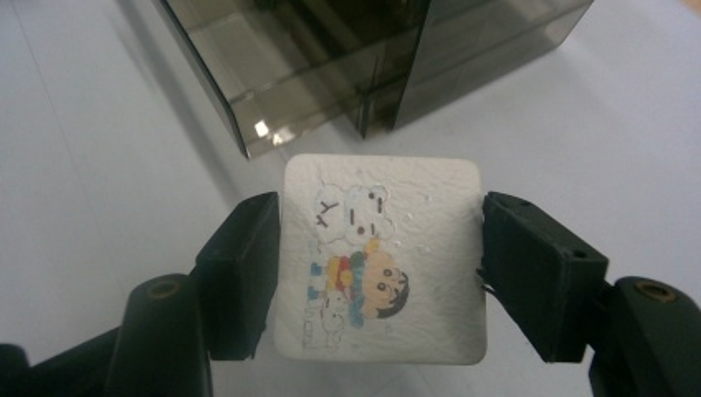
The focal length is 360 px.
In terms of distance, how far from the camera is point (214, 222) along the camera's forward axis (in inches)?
6.66

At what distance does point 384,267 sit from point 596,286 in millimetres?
43

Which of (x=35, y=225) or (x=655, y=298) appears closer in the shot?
(x=655, y=298)

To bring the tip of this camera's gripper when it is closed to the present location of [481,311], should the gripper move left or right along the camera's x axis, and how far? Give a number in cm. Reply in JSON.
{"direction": "right", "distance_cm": 2.3}

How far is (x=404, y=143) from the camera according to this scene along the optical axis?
0.192m

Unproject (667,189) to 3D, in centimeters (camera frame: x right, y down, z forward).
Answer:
(16.7, -0.5, 18.8)

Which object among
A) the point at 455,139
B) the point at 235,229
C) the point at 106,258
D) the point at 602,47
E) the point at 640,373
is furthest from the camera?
the point at 602,47

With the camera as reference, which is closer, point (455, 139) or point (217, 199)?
point (217, 199)

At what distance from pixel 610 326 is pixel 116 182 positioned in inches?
7.80

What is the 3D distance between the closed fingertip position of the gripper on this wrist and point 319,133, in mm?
92

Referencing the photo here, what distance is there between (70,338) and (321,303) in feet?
0.420

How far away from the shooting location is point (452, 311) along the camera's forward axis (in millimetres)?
86

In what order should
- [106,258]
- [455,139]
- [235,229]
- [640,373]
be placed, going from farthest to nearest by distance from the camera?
[455,139] → [106,258] → [235,229] → [640,373]

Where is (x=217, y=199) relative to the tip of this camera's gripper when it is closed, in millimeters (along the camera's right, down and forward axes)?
(-73, -6, 62)

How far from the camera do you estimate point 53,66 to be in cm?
20.3

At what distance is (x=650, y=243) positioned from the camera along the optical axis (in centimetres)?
17.5

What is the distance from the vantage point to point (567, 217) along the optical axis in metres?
0.179

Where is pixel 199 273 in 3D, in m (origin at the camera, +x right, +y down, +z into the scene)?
(-0.028, 0.014, 0.067)

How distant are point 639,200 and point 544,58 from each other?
10.0 centimetres

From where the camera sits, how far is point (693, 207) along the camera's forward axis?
18.5 cm

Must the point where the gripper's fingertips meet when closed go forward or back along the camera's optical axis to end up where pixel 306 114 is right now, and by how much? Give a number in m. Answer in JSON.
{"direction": "forward", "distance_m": 0.033}

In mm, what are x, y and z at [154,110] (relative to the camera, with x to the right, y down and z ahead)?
(-106, -48, 194)

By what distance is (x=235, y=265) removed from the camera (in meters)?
0.066

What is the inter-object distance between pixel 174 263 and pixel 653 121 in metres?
0.269

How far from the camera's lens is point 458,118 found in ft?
0.656

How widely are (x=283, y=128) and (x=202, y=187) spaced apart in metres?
0.061

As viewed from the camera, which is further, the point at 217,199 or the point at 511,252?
the point at 217,199
